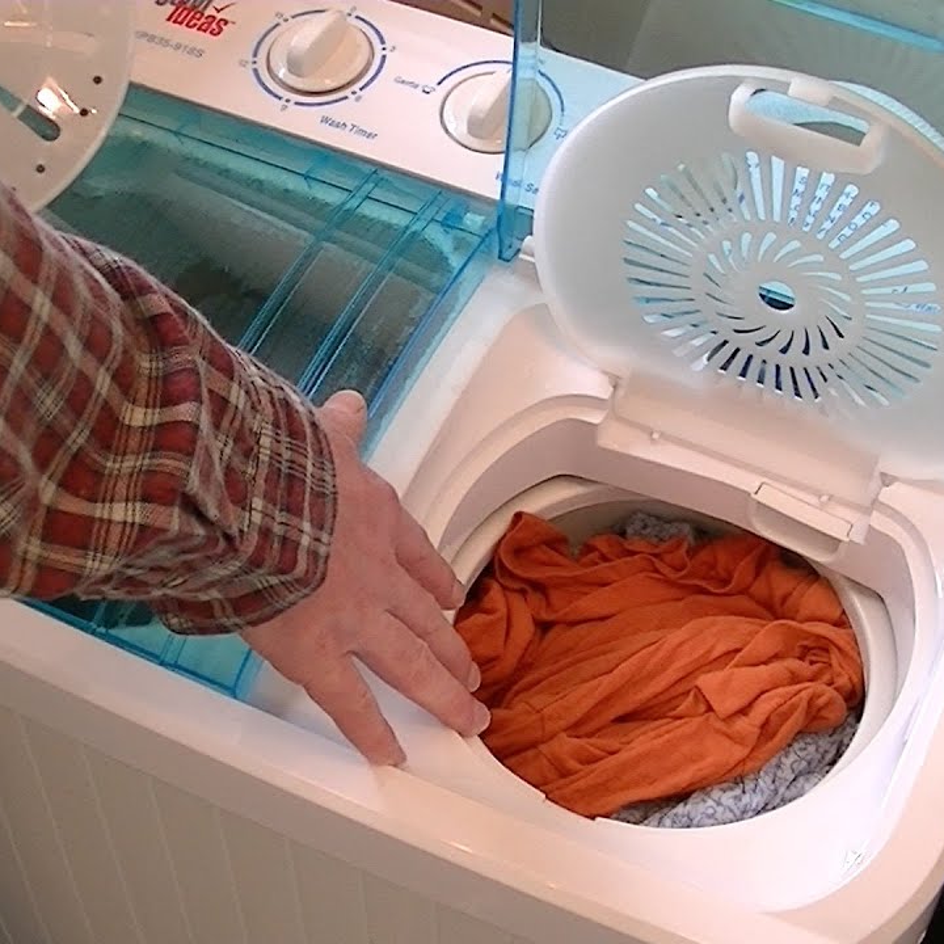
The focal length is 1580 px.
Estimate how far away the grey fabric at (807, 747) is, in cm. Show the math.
Opposite edges: (684, 520), (684, 829)
True size: about 15.1 cm
Size in pixels = 829 - 520 = 309 px
Depth = focal length * true size / size in pixels = 1580 * 15.1 / 309 = 77.2 cm
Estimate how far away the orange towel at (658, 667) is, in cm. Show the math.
Opposite edges: (463, 639), (858, 639)
True size: about 20.4 cm
Size in pixels = 858 - 463 = 395 px
Depth = focal length * true size / size in pixels = 1580 * 20.4 / 395 = 81.6 cm
